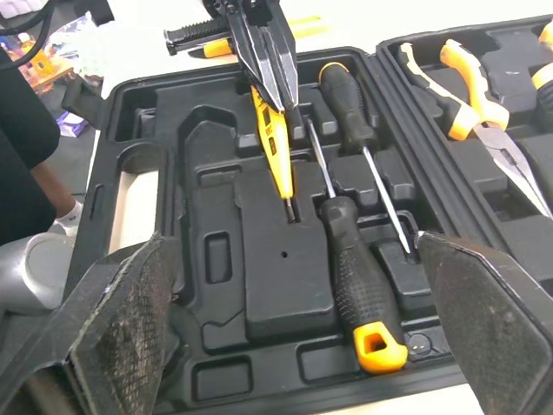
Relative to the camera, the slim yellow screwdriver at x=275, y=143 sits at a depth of 204 mm.
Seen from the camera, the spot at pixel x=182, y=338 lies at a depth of 152 mm.
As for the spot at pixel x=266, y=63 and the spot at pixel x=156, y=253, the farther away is the spot at pixel x=266, y=63.
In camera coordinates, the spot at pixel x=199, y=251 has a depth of 180 mm.
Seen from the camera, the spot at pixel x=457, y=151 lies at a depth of 189 mm.
